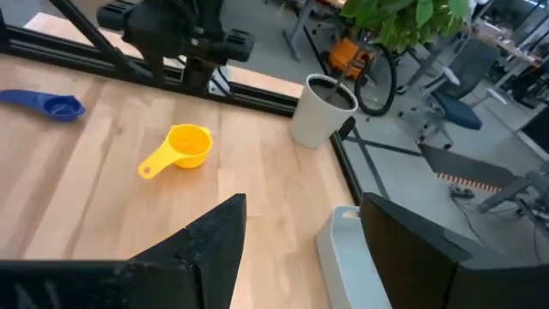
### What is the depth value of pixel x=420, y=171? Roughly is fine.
Its depth is about 103 inches.

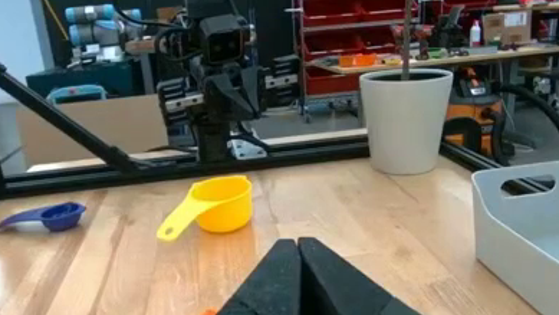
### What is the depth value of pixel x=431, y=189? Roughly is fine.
Its depth is about 25 inches.

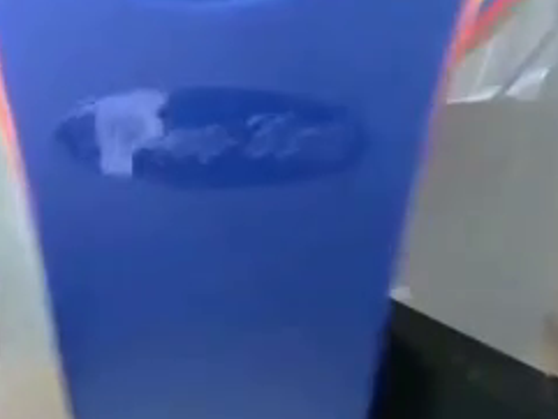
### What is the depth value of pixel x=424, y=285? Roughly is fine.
Its depth is about 6 inches.

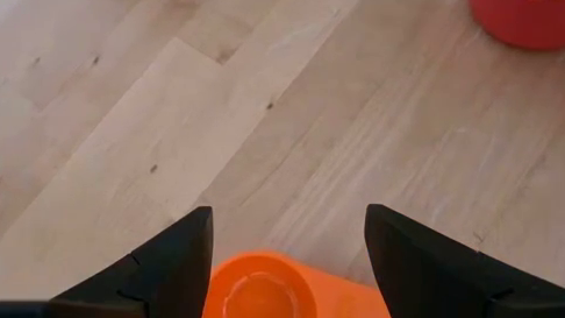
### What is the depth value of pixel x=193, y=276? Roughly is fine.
Its depth is about 3 inches.

